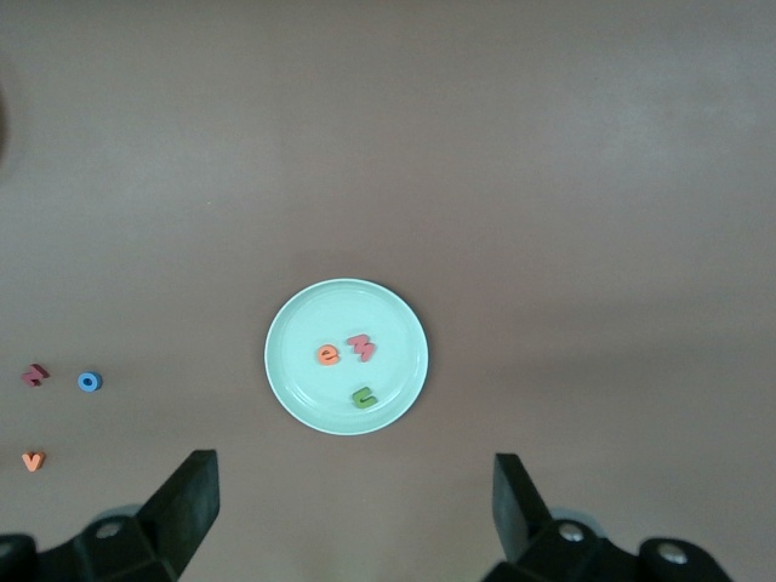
lateral correction for the blue plate at (x=343, y=388) = Left
remaining end effector advance to the blue plate at (x=343, y=388) = 42.7 centimeters
